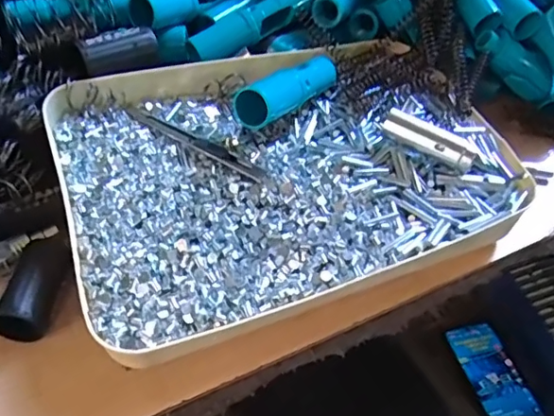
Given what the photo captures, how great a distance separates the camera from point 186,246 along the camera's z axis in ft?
1.090

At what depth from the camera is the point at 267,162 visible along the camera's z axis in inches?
15.17

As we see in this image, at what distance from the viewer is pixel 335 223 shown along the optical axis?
1.174 ft

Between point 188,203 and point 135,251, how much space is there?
0.052 meters

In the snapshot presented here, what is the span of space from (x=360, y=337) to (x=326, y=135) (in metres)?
0.165

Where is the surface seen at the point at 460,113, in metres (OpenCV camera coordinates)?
(0.153, -0.078, 0.444)

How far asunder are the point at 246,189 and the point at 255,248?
0.149 ft

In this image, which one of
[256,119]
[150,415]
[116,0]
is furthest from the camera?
[116,0]

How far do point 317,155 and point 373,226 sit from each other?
0.075 m

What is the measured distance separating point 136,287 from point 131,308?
0.013m

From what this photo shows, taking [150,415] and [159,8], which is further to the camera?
[159,8]

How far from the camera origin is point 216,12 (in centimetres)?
50.8

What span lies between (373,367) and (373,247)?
0.973 feet

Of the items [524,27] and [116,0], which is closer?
[116,0]

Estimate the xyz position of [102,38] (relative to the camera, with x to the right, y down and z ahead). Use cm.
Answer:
(-13.3, -12.9, 40.6)

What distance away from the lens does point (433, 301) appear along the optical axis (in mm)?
397

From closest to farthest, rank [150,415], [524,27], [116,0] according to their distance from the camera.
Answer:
[150,415]
[116,0]
[524,27]

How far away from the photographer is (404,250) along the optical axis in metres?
0.351

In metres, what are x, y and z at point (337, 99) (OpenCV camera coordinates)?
(0.052, -0.093, 0.457)

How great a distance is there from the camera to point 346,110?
17.68 inches

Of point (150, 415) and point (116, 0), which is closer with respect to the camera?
point (150, 415)

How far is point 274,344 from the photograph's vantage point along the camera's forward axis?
347 millimetres

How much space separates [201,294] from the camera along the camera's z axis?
1.030 ft
